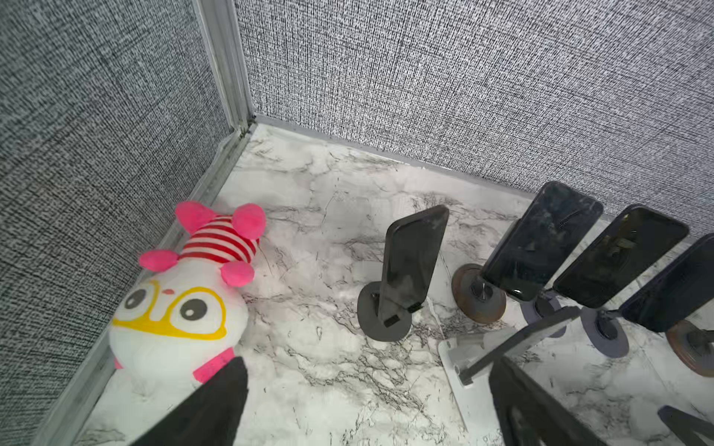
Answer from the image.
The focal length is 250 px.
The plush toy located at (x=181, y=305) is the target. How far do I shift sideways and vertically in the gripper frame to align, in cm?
Left 18.0 centimetres / down 8.4 centimetres.
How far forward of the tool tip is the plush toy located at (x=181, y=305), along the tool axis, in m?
0.128 metres.
